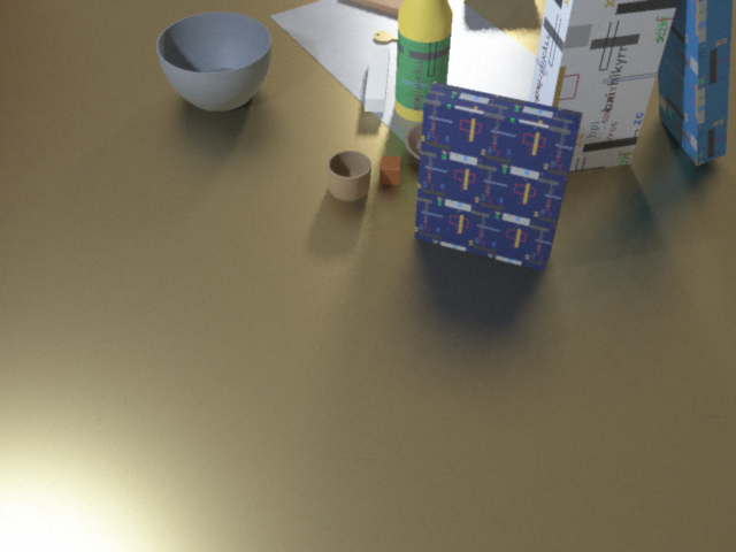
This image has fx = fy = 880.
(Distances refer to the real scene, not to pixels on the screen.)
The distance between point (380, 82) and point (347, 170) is 15 centimeters.
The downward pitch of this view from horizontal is 47 deg.
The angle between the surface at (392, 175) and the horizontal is 88 deg.
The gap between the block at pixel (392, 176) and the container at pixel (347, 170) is 1 centimeter.
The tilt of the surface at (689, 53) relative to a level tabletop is 73 deg.
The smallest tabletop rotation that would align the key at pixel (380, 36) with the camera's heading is 74 deg.
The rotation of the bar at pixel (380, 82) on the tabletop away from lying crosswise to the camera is 86 deg.
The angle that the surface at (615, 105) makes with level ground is 90 deg.
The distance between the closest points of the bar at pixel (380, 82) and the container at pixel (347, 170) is 11 centimeters.
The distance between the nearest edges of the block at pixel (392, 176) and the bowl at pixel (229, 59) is 17 centimeters.
